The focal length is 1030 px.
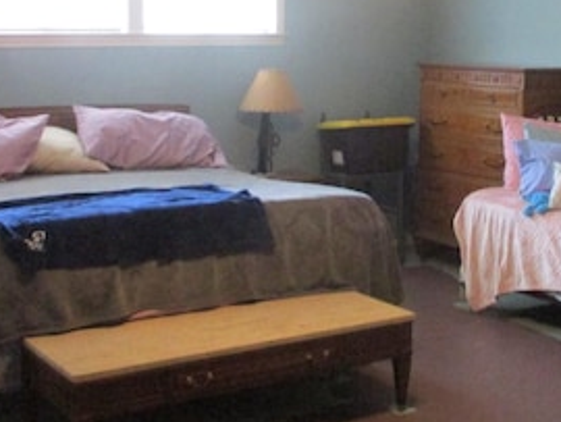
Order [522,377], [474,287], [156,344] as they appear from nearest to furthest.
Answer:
[156,344], [522,377], [474,287]

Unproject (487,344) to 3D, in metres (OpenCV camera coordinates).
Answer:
(0.96, 0.61, 4.79)

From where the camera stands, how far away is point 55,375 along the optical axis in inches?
136

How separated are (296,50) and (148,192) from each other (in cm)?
224

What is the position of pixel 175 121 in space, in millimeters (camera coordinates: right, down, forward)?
(-555, -479, 5525)

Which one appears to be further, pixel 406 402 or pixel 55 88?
pixel 55 88

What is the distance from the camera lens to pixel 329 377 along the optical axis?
14.3ft

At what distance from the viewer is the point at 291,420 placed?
392 centimetres

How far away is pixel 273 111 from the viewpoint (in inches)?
232

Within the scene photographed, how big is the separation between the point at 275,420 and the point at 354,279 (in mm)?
759

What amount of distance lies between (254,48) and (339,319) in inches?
106

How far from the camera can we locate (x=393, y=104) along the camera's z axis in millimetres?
6768

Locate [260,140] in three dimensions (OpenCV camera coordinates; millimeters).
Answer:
(-116, -425, 6186)

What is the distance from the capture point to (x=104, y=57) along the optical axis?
5732 millimetres

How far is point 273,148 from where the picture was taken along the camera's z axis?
6.30 meters

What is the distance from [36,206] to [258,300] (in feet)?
3.06

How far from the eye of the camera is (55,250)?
3.75 m

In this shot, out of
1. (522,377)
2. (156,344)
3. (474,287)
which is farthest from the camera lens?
(474,287)

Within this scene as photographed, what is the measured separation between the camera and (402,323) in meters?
3.92

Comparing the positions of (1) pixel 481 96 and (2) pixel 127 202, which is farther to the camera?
(1) pixel 481 96

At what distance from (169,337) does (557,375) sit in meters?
1.72

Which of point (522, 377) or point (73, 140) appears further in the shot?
point (73, 140)

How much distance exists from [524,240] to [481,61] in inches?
76.2
